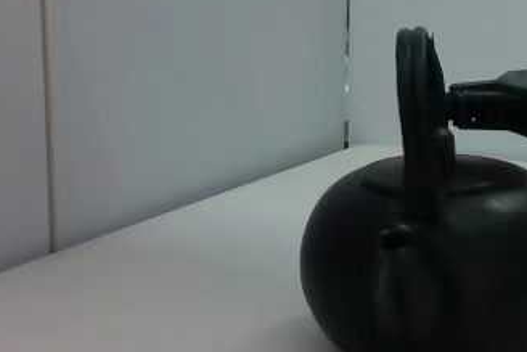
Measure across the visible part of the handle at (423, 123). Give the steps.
Physical size: about 2.0 cm
Opposite edges: (401, 125), (447, 121)
Apparent size = sqrt((447 - 401)^2 + (125 - 121)^2) = 46 px
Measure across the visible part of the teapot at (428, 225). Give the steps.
Physical size: about 11.6 cm
Opposite edges: (314, 318), (508, 162)
Apparent size = sqrt((508 - 314)^2 + (318 - 162)^2) = 249 px
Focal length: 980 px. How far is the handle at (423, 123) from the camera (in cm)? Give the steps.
Depth = focal length * physical size / apparent size = 980 * 2.0 / 46 = 42.6 cm
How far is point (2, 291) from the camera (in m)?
0.574
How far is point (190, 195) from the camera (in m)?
0.772
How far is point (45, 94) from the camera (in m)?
0.628
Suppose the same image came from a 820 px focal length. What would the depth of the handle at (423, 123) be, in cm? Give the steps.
Depth = focal length * physical size / apparent size = 820 * 2.0 / 46 = 35.7 cm
